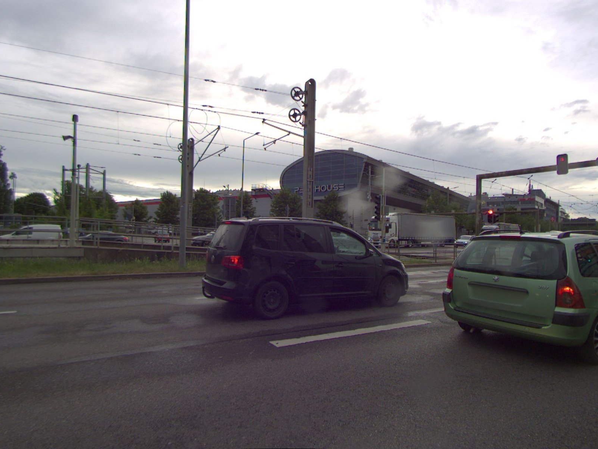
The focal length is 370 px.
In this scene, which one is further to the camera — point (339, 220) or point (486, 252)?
point (339, 220)

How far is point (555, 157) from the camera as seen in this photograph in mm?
20754

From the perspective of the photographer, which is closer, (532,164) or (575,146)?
(575,146)

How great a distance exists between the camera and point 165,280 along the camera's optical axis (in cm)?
940

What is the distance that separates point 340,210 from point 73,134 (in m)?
56.9

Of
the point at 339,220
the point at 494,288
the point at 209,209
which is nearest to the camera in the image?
the point at 494,288

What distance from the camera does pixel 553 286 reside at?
13.7 feet

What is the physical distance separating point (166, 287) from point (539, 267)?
694 centimetres

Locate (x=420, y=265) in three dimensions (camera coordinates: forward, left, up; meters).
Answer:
(15.98, -5.20, -1.67)

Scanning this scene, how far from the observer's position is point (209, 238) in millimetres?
5720

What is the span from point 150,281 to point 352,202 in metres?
71.5

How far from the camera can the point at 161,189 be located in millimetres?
76755

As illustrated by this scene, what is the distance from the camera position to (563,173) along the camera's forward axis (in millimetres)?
20328

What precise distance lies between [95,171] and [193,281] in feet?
147

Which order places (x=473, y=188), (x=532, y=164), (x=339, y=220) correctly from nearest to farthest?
1. (x=532, y=164)
2. (x=473, y=188)
3. (x=339, y=220)

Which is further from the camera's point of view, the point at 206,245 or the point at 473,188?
the point at 473,188

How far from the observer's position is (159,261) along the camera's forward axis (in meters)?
11.9

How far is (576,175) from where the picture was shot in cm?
2001

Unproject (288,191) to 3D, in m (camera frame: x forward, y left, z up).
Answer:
(70.55, 2.09, 6.13)

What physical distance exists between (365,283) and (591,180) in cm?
1889

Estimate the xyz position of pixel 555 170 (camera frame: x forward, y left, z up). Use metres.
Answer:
(20.83, -14.12, 2.84)

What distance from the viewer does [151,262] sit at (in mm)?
11745

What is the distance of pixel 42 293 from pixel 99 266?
3.00 meters
